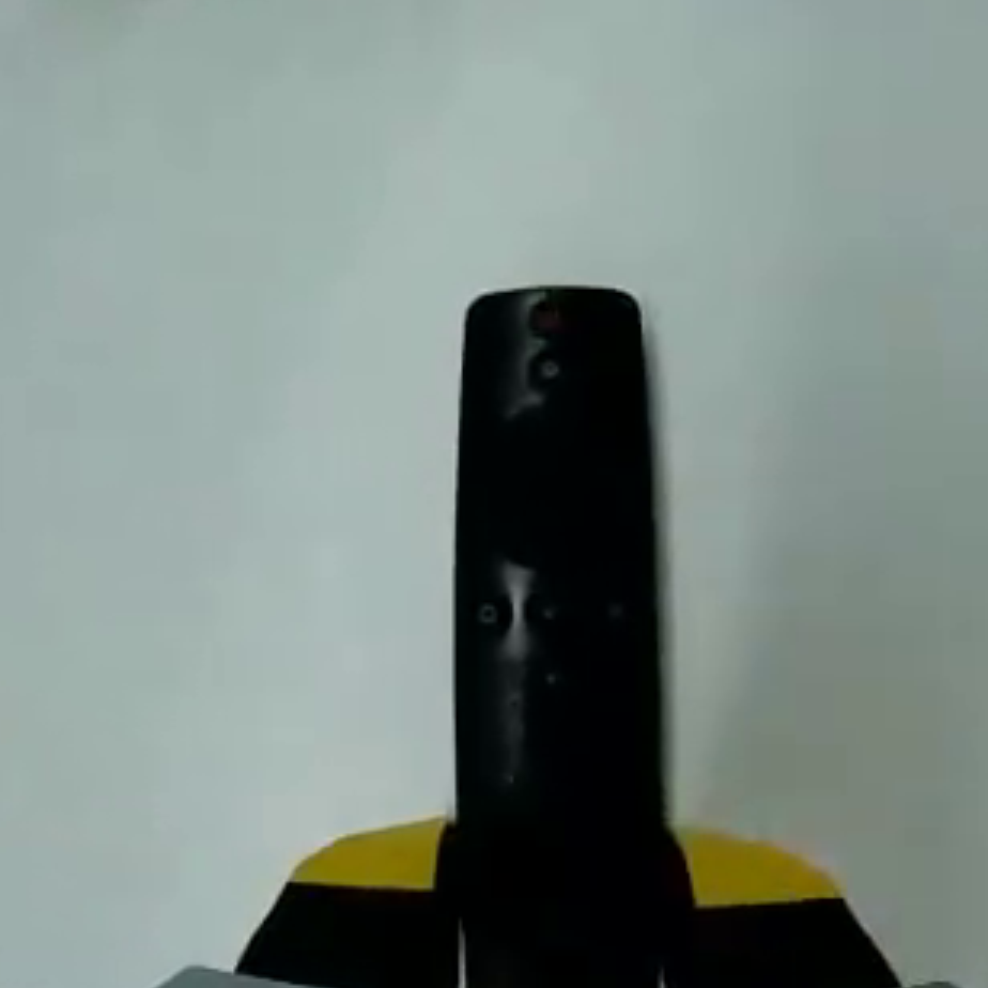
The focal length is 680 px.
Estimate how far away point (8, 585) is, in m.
0.142
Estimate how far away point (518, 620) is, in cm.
11.6
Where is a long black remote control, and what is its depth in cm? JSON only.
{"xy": [562, 870], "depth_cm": 10.1}
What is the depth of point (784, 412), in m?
0.147
